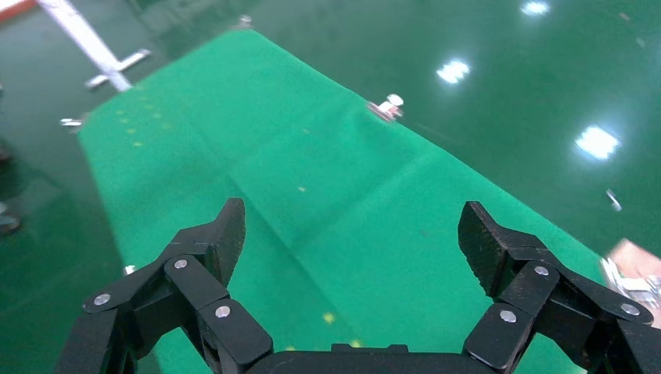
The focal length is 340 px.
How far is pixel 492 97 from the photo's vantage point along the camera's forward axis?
63.8cm

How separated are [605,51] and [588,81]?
84 mm

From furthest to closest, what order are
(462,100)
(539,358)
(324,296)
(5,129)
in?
1. (5,129)
2. (462,100)
3. (324,296)
4. (539,358)

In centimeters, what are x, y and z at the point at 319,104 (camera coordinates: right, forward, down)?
(-2.9, 76.2, -19.3)

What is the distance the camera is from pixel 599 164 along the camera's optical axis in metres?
0.516

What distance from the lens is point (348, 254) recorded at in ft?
1.818

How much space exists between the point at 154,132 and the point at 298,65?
0.412 meters

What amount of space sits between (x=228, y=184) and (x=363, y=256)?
1.101 feet

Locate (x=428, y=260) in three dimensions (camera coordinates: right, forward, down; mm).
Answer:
(144, 513, 106)

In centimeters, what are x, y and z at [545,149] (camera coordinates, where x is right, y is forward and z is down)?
(34.9, 55.4, -6.7)

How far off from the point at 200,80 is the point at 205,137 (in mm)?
236

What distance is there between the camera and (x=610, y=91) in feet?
1.882

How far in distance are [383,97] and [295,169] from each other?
0.241 m

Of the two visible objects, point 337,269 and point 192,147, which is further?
point 192,147

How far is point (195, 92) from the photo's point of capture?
3.034ft

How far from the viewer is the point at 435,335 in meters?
0.457

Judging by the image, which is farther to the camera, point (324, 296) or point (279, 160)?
point (279, 160)

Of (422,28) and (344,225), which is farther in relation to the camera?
(422,28)

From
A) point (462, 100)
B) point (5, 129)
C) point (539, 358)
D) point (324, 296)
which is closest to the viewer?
point (539, 358)

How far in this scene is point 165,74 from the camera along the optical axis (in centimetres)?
101.8

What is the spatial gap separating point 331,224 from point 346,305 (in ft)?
0.463

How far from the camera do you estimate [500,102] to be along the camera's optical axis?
627 millimetres

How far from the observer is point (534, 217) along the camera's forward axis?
1.647ft
